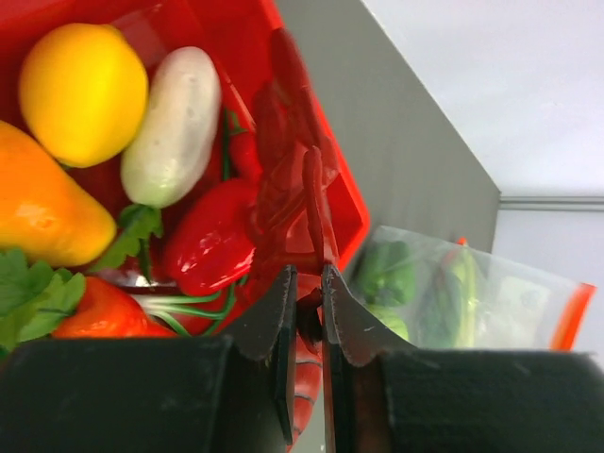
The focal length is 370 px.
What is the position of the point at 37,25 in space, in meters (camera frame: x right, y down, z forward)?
(-0.149, -0.111, 0.201)

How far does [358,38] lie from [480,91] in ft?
0.84

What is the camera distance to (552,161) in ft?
2.53

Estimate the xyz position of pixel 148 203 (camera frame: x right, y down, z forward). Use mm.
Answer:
(-111, -17, 257)

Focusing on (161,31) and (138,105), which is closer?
(138,105)

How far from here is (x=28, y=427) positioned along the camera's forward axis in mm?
30

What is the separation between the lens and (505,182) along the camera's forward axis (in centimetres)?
92.3

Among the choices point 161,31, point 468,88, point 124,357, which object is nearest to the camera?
point 124,357

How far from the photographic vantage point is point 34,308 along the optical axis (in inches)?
7.37

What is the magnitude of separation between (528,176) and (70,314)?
0.95 meters

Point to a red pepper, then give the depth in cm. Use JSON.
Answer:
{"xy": [212, 241], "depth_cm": 26.8}

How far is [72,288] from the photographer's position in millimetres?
202

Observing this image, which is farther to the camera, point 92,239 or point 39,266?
point 92,239

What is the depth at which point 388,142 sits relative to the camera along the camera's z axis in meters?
0.56

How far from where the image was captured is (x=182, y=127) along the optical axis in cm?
25.4

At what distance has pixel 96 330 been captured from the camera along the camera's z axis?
21.2 cm

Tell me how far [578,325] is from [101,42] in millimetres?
460

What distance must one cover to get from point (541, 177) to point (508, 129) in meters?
0.23

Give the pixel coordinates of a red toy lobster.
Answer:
[307,378]

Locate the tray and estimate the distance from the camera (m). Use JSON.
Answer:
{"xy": [190, 19], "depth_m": 0.303}

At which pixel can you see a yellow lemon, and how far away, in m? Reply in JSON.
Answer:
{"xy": [83, 94], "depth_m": 0.205}
